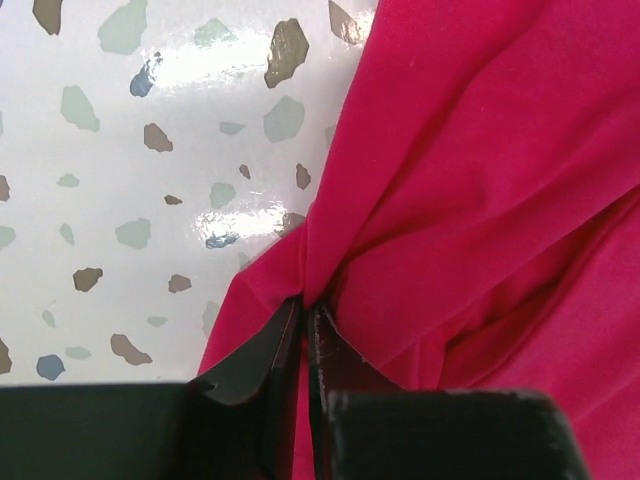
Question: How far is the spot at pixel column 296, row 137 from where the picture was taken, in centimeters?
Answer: The camera is 12.9 centimeters from the spot at pixel column 296, row 137.

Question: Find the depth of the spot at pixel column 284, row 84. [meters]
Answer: Its depth is about 0.123 meters.

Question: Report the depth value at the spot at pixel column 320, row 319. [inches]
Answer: Around 4.7 inches.

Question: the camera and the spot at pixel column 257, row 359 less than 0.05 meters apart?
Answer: no

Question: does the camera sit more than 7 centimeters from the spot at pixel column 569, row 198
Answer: yes

